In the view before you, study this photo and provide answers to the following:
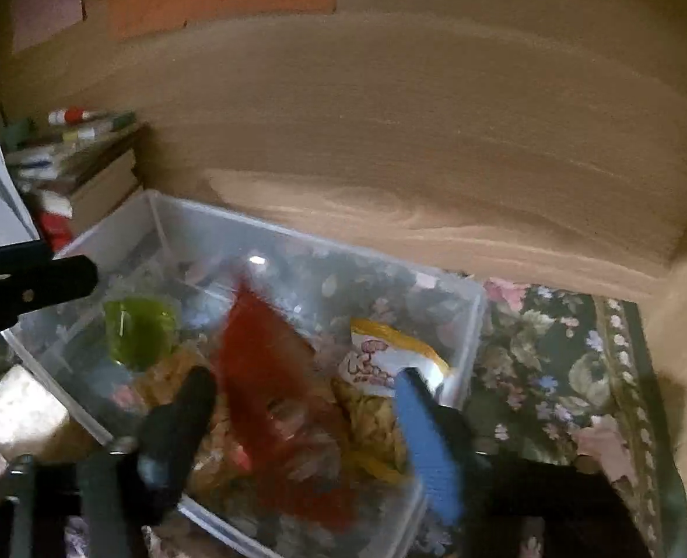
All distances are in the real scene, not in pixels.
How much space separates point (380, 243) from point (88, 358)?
0.254 m

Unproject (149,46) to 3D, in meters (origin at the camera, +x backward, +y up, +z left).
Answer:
(-0.224, 0.198, 0.156)

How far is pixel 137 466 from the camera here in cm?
6.2

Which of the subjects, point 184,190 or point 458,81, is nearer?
point 458,81

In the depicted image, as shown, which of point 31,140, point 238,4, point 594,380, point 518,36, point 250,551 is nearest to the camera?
point 250,551

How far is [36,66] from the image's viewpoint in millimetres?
236

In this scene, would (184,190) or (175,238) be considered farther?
(184,190)

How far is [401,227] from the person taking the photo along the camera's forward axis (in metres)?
0.294

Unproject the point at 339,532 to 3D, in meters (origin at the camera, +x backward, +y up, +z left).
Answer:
(-0.148, -0.126, -0.001)

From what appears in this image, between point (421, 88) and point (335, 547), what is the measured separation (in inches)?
10.90

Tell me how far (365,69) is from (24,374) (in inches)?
12.07

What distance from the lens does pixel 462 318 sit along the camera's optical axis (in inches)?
7.45

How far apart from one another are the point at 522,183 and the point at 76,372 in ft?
1.176

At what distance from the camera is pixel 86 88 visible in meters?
0.255

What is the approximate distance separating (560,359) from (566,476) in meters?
0.204

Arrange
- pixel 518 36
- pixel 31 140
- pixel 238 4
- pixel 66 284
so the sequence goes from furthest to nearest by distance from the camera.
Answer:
pixel 31 140 → pixel 238 4 → pixel 518 36 → pixel 66 284

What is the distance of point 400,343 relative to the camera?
0.188 meters

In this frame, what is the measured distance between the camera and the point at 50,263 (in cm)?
11.1

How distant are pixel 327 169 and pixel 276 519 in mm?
244

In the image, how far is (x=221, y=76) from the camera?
23.8cm

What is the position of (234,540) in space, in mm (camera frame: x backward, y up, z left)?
(-88, -83, 32)

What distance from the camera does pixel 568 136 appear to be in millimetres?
205

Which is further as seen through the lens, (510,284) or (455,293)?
(510,284)
